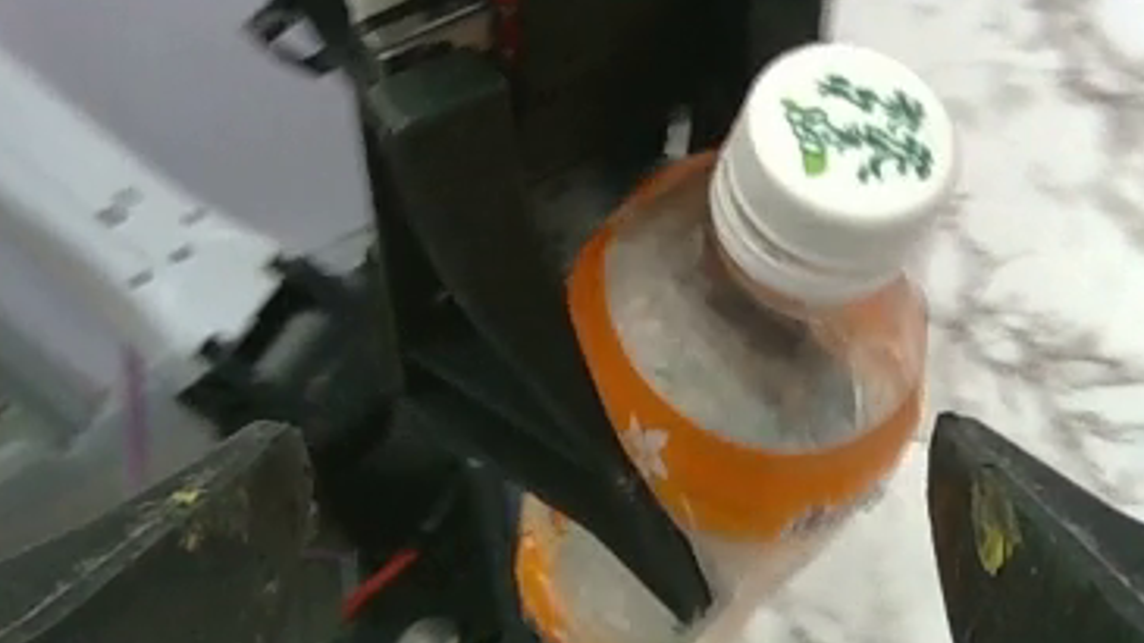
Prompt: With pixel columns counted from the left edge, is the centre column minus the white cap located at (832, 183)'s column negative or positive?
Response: negative

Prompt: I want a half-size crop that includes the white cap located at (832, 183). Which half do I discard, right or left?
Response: left

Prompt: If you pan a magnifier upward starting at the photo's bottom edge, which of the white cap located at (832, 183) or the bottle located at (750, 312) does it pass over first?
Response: the bottle

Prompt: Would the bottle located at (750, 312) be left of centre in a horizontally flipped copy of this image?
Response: yes

